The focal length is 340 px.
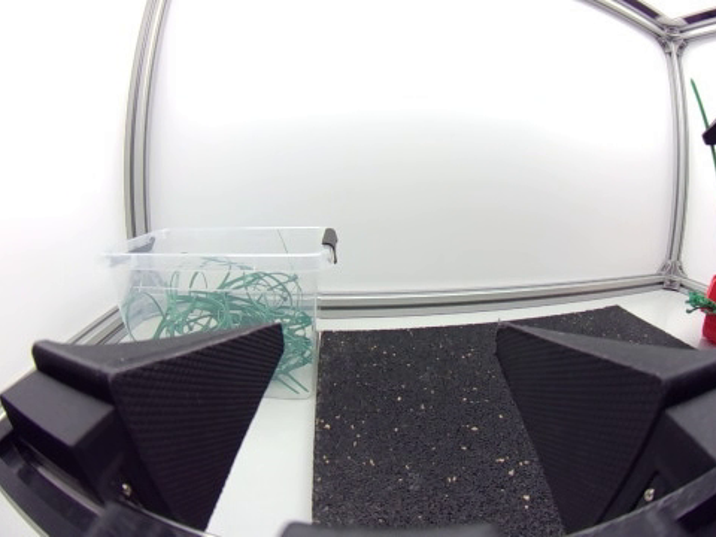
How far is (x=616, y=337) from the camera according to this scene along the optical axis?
435mm

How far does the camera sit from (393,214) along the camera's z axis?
0.614 meters

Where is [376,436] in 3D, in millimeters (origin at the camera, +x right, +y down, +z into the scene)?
(15, 161, 296)

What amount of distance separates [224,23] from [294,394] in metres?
0.648

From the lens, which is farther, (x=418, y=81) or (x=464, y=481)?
(x=418, y=81)

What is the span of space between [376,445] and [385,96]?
546mm

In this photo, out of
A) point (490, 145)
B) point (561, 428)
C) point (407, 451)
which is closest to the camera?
point (561, 428)

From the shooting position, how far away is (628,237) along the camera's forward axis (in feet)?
2.174

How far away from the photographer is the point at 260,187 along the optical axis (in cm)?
58.6

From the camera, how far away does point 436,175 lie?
0.598 m

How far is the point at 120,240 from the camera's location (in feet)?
1.704

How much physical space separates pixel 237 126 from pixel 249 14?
0.754 feet

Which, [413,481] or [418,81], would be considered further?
[418,81]

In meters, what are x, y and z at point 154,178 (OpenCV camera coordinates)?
(-0.405, -0.167, 0.563)

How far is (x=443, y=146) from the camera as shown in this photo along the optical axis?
58.4cm

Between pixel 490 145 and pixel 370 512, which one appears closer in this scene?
pixel 370 512

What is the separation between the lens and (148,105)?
19.82 inches

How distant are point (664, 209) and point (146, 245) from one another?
1.192 m

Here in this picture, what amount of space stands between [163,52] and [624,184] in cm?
108.4

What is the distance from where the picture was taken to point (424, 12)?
50.4 centimetres

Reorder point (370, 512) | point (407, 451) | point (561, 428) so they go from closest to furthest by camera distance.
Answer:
point (561, 428), point (370, 512), point (407, 451)

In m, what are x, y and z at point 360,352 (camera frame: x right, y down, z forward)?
(0.002, 0.118, 0.462)

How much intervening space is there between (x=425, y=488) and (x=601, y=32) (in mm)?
966
